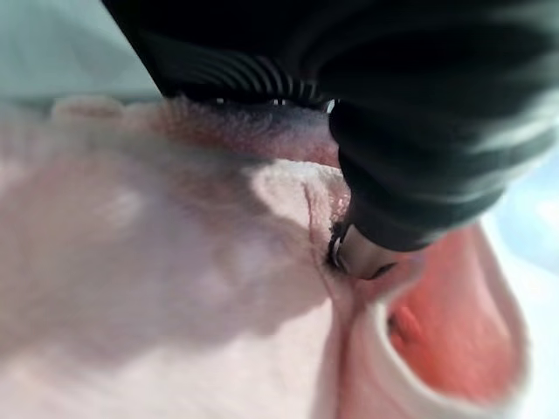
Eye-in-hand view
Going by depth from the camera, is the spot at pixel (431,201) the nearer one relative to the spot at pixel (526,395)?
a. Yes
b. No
a. Yes
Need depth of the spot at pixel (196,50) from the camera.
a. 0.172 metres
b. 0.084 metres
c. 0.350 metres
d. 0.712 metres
b. 0.084 metres
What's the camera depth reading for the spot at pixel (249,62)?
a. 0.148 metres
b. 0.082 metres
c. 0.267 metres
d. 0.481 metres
b. 0.082 metres
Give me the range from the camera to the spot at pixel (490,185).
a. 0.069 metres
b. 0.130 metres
a. 0.069 metres
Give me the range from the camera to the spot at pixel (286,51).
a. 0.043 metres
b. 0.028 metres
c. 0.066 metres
c. 0.066 metres
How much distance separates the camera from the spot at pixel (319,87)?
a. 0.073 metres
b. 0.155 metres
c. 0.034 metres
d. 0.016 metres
a. 0.073 metres
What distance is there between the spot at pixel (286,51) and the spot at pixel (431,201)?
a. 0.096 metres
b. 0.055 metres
b. 0.055 metres
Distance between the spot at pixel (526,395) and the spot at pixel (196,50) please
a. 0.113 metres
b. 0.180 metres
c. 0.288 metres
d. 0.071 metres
b. 0.180 metres
